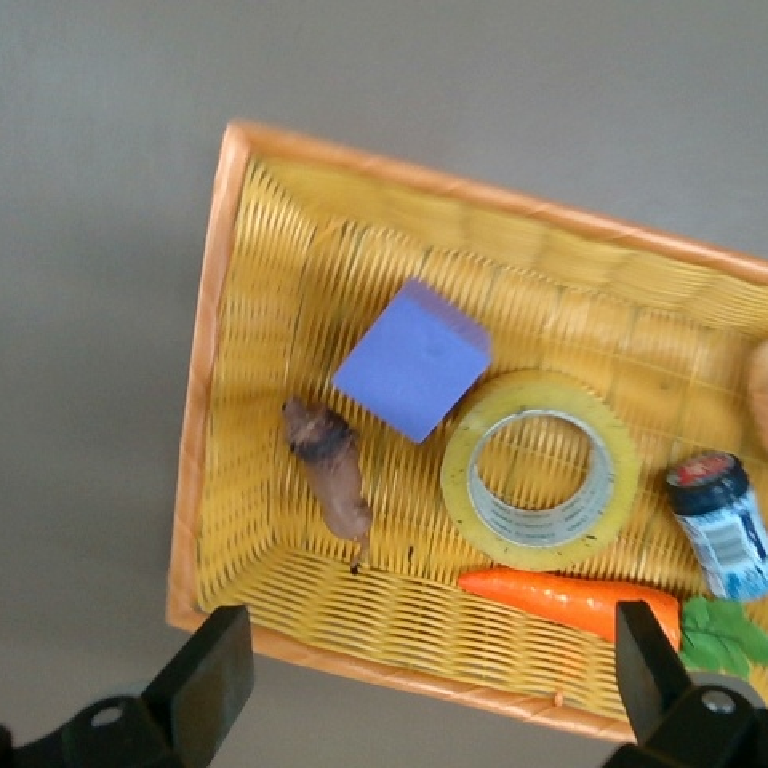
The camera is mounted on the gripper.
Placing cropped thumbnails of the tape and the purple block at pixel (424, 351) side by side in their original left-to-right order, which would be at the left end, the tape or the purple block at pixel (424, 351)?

The purple block

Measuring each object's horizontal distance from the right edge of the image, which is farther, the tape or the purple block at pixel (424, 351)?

The purple block

